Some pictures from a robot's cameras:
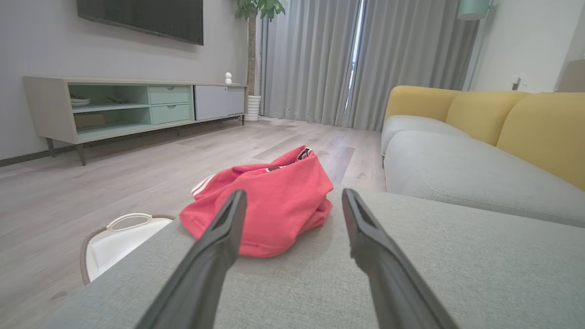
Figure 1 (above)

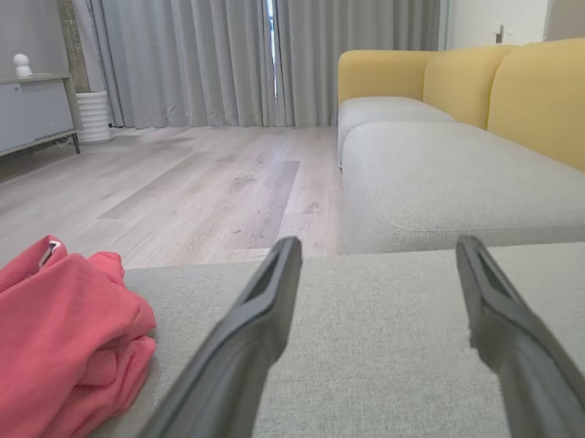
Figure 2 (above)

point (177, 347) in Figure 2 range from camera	0.3 metres
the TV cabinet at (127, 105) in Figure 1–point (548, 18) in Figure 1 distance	3.0 metres
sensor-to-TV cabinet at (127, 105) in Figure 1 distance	1.6 metres
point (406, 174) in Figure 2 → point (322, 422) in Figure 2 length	0.7 metres
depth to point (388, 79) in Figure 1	3.4 metres
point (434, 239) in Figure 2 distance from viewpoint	0.6 metres
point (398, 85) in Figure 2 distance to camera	2.6 metres
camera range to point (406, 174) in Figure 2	0.8 metres
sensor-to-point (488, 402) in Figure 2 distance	0.2 metres
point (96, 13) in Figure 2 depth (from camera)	3.5 metres
